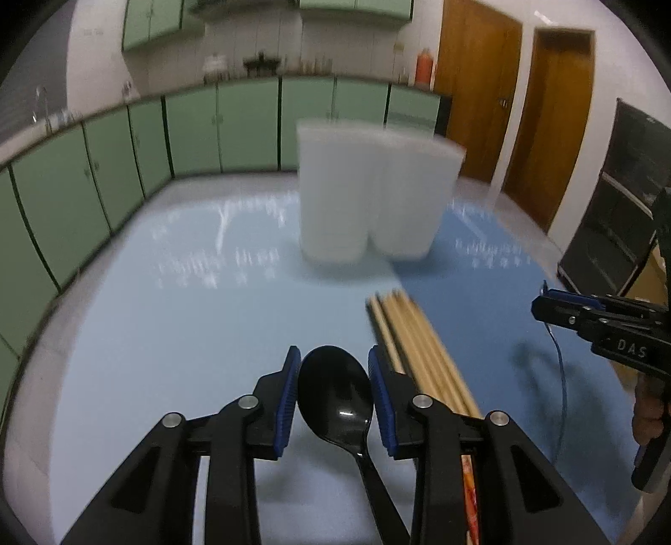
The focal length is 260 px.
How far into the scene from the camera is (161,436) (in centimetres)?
5.0

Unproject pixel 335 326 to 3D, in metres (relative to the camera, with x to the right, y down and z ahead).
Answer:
(0.000, 0.042, 0.196)

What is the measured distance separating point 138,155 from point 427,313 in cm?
193.9

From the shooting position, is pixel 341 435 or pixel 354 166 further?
pixel 354 166

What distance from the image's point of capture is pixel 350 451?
3.54 inches

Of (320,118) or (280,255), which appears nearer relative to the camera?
(280,255)

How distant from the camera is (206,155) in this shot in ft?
5.57

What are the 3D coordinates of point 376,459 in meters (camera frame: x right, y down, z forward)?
(0.024, 0.108, 0.121)

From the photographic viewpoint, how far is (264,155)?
1746mm

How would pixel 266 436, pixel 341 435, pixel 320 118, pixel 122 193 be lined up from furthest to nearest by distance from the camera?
pixel 320 118
pixel 122 193
pixel 341 435
pixel 266 436

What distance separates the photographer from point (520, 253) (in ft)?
1.03

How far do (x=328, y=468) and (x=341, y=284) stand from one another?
0.501 ft

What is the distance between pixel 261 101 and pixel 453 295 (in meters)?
1.84

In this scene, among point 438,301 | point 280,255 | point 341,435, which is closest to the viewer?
point 341,435

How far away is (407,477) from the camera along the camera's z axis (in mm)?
112

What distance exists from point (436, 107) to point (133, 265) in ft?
6.45

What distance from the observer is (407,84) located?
1390 millimetres

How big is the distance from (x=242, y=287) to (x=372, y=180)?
5.65 inches

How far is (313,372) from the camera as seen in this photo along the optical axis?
11.3 cm

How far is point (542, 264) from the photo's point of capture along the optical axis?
128.0 centimetres

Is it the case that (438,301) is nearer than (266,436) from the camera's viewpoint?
No

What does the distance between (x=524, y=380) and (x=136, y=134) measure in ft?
6.76

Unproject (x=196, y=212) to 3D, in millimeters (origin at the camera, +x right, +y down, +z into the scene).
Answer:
(-190, -84, 312)
